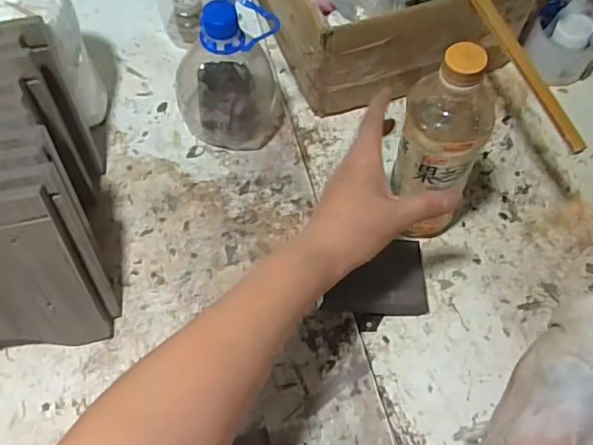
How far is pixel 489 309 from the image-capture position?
0.501 metres

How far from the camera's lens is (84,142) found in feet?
1.710

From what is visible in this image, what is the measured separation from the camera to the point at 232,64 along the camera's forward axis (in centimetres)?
52.2

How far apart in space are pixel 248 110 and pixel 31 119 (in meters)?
0.200

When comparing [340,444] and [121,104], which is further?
[121,104]

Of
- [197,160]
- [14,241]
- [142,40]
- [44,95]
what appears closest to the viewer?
[14,241]

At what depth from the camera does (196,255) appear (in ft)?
1.682

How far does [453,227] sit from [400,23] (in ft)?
0.677

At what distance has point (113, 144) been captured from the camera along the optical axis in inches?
22.55

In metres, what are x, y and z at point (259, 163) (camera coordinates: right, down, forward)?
(-0.037, -0.059, 0.563)

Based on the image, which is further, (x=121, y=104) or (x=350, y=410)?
(x=121, y=104)

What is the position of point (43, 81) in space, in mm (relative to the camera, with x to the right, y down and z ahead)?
(-212, -115, 467)

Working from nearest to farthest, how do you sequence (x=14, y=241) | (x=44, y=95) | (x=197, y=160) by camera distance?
(x=14, y=241), (x=44, y=95), (x=197, y=160)

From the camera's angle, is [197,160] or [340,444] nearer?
[340,444]

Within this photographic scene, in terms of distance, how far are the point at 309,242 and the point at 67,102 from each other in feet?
0.965

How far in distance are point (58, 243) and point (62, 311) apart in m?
0.068

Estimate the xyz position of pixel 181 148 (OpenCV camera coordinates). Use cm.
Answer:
(-12.0, -7.5, 57.3)

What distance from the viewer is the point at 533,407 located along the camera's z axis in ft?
1.012

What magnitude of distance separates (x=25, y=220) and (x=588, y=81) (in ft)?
2.095

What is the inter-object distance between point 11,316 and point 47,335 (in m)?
0.032

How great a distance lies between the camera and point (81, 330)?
1.490 ft

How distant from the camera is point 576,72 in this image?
631mm

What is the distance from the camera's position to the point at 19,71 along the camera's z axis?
0.446 m
